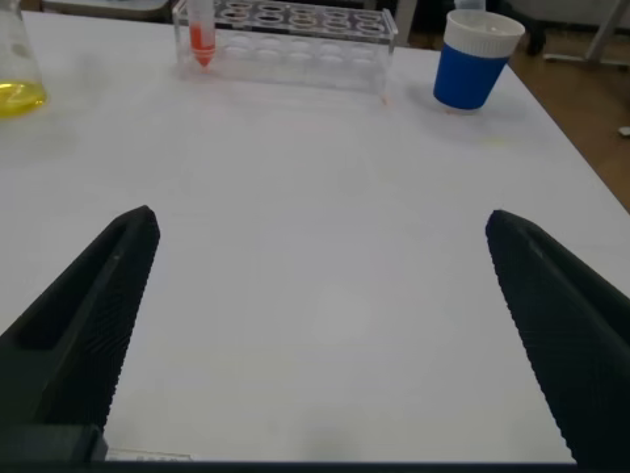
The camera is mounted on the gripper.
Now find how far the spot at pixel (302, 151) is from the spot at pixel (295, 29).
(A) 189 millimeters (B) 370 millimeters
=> A
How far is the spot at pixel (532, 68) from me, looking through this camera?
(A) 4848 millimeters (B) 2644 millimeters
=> B
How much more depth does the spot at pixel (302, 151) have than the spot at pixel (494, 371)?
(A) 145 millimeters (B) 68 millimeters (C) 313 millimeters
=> A
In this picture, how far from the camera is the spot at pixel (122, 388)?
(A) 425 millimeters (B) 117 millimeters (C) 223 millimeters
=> C
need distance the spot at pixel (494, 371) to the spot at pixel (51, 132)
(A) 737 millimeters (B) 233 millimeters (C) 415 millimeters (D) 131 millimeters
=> C
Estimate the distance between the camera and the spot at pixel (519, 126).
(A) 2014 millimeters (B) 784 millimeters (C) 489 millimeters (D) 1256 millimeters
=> C
